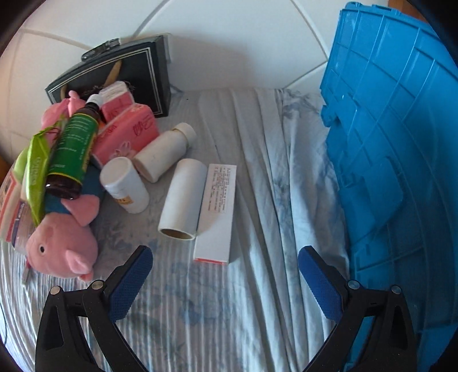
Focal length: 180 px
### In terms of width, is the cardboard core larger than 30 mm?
yes

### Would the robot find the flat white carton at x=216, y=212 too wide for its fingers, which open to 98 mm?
no

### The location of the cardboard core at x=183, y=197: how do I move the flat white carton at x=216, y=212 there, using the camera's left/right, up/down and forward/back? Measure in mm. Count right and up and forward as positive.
(-40, 18, -9)

